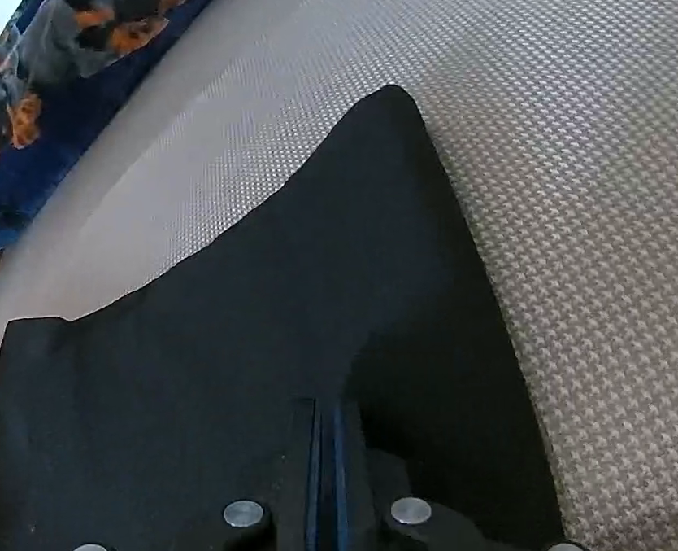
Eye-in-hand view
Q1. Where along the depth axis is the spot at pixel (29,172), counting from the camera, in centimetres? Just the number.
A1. 50.1

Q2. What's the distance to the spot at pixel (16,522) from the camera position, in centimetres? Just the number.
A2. 21.0

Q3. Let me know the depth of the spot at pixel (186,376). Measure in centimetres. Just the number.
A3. 16.8

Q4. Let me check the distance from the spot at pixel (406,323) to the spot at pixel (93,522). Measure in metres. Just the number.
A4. 0.151

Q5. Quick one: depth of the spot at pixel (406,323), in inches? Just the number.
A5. 4.8

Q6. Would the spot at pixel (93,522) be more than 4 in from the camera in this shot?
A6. yes

